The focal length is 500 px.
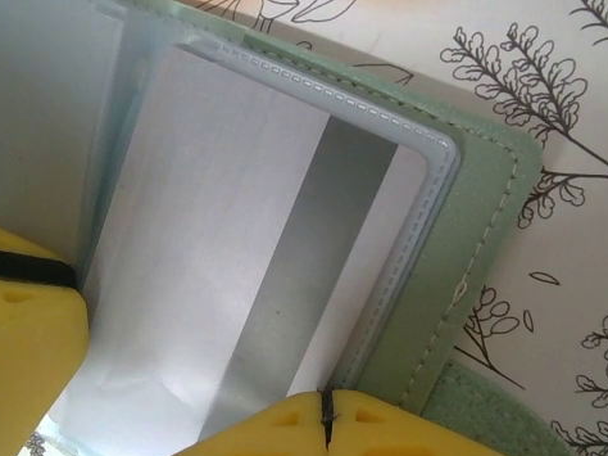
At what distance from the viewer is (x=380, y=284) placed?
0.089 metres

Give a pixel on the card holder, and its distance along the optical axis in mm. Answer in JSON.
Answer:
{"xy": [480, 206], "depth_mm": 84}

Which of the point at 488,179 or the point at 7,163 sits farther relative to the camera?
the point at 7,163

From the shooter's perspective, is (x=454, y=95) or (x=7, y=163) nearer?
(x=454, y=95)

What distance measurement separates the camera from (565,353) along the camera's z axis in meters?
0.084

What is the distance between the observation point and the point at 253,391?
0.323 ft

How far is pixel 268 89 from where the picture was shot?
92 millimetres

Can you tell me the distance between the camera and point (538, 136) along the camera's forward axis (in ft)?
0.273

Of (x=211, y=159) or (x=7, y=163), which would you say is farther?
(x=7, y=163)

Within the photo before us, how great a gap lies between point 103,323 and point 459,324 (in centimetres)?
7.4

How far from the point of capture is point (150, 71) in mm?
101

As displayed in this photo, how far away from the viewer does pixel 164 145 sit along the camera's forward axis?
3.89 inches

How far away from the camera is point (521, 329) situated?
8.7 centimetres

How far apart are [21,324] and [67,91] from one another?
0.052m

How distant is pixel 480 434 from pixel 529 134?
0.054 meters

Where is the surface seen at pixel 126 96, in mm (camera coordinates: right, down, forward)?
(-36, -27, 103)

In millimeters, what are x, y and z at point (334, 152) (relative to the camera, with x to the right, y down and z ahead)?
(5, -13, 88)
